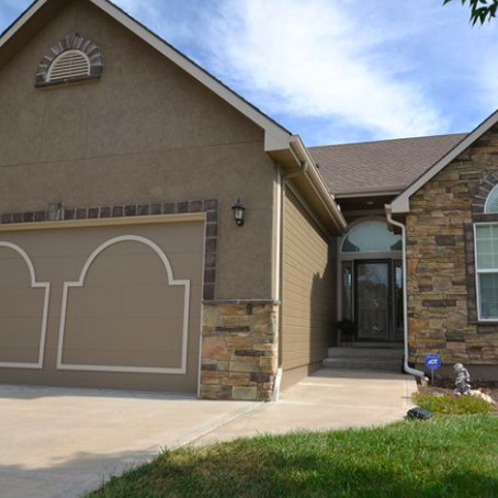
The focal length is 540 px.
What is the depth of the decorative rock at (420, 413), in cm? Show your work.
Edge pixels: (406, 413), (431, 414)
Actual size: about 28.7 cm
Apparent size = sqrt((431 - 406)^2 + (414 - 413)^2) = 25 px
Distance = focal length * actual size / apparent size = 540 * 28.7 / 25 = 619.9 cm
